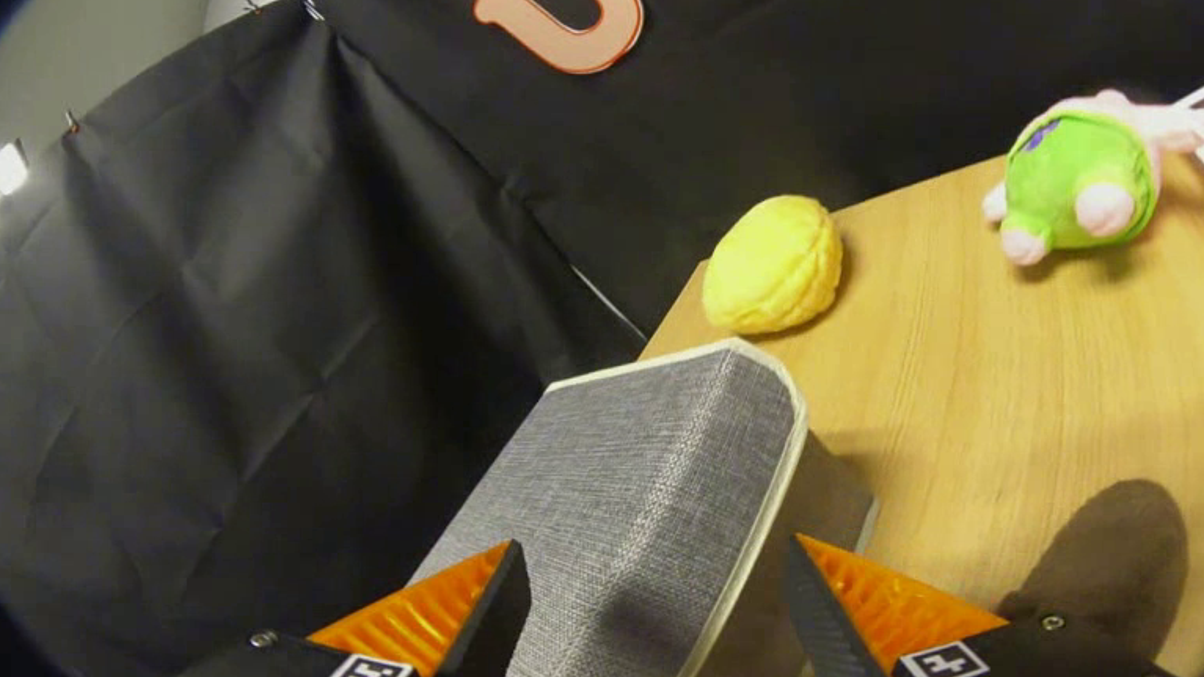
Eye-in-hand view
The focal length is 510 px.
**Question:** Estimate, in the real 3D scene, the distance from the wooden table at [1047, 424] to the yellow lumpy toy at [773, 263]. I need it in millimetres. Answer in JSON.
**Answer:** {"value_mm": 294}

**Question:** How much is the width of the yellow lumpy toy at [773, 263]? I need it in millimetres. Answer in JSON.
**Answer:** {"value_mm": 145}

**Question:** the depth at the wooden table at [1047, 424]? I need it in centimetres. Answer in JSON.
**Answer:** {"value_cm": 23.8}

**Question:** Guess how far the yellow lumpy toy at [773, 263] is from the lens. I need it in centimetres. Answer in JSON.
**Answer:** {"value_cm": 46.5}

